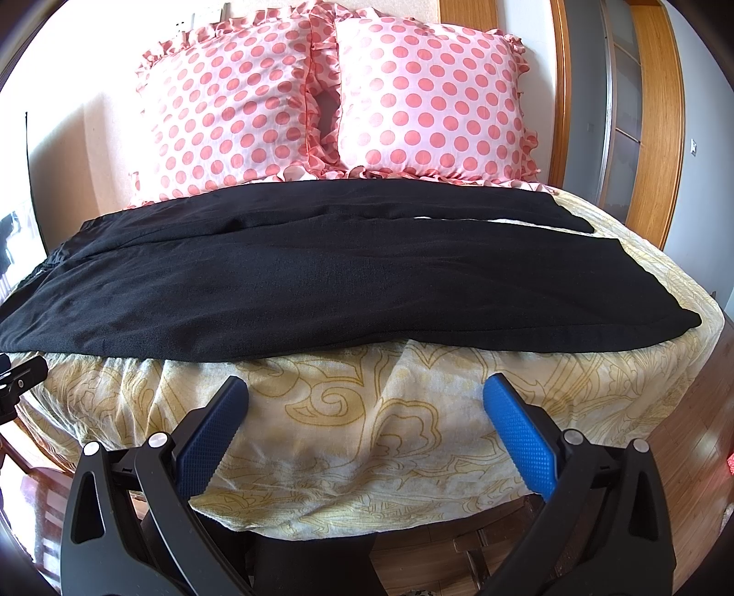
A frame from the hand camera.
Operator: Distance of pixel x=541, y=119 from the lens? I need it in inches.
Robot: Approx. 21.3 inches.
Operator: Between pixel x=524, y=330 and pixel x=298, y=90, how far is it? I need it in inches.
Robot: Approx. 21.8 inches.
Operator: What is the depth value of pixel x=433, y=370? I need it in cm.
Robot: Approx. 11.3 centimeters.
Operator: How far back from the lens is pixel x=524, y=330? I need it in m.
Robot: Approx. 0.127 meters.
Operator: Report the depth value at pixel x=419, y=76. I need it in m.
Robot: Approx. 0.387 meters.
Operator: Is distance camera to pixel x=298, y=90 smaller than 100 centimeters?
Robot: Yes.
